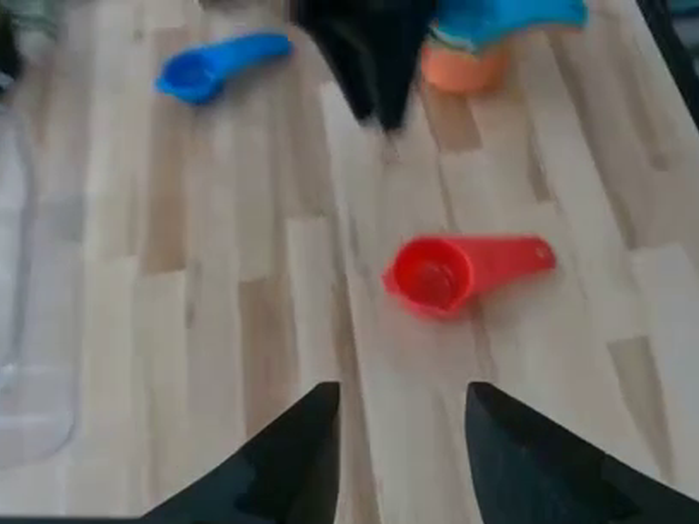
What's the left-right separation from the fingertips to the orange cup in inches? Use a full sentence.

Measured left/right from the fingertips, the orange cup sits 2.9 inches right.

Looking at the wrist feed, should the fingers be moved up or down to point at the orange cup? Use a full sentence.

To point straight at the orange cup, the robot's hand shifts in its camera picture up.

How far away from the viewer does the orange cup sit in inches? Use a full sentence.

The camera sees the orange cup at a depth of 18.5 inches.

